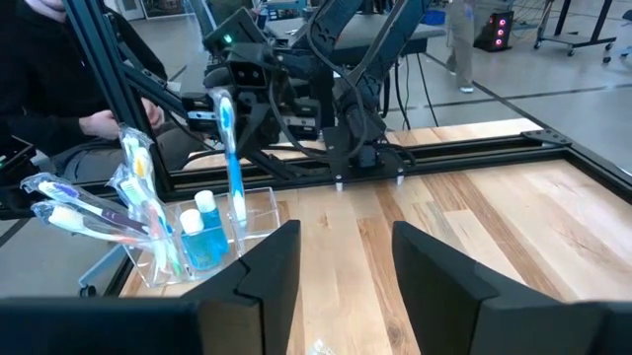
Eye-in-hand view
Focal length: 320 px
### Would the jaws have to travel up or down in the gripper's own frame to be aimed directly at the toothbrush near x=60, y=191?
Move the gripper down.

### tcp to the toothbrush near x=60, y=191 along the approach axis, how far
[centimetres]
Roughly 18.9 centimetres.

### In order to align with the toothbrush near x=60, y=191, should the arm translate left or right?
Hmm, left.

